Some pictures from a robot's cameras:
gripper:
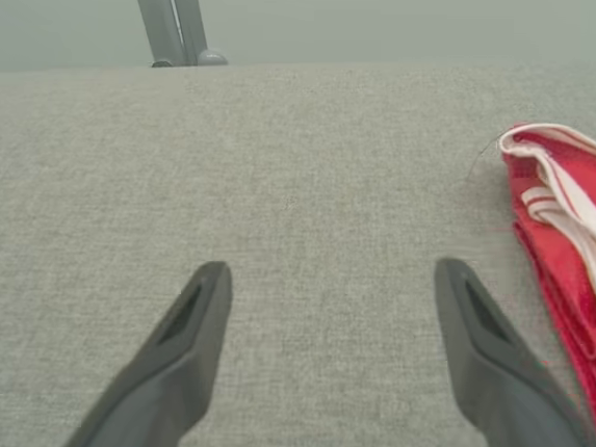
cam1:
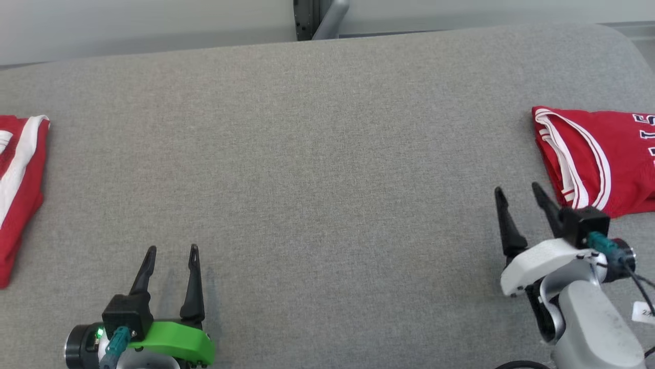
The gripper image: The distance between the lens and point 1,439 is 160 millimeters.
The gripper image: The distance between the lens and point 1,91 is 327 millimeters.
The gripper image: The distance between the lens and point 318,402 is 163 millimeters.
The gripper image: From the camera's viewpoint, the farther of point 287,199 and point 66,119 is point 66,119.
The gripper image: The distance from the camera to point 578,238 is 179 millimeters.
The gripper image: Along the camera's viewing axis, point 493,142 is 264 millimeters out.
